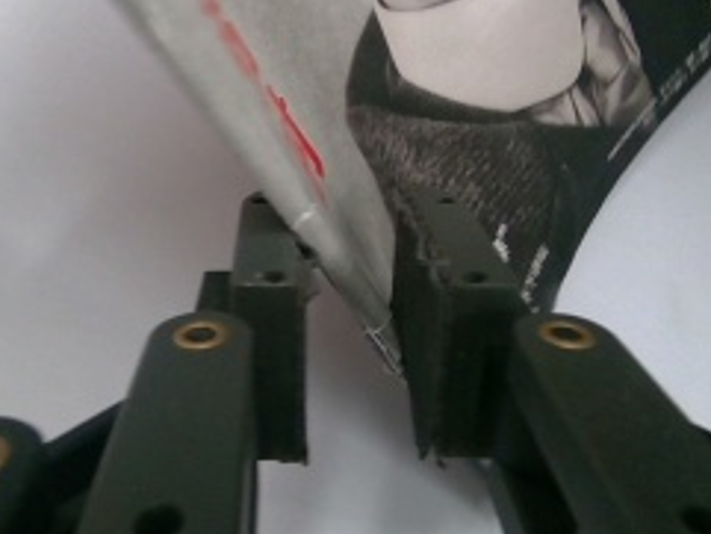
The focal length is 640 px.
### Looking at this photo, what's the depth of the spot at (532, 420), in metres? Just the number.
0.069

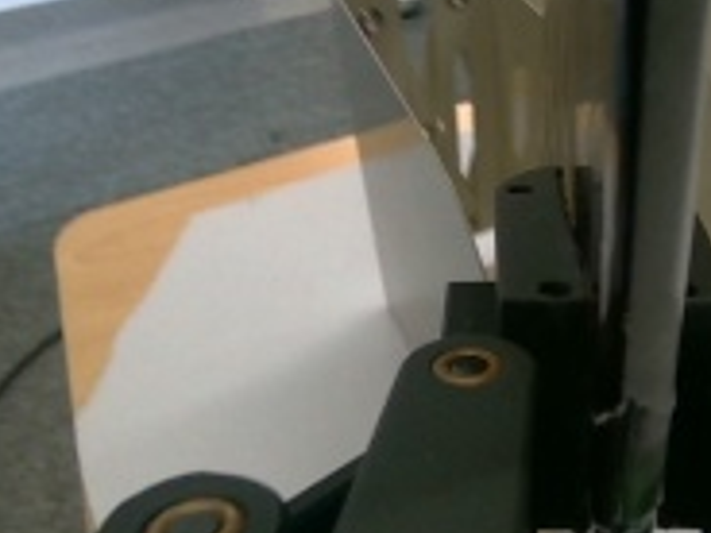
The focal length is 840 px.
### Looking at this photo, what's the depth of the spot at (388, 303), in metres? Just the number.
0.405

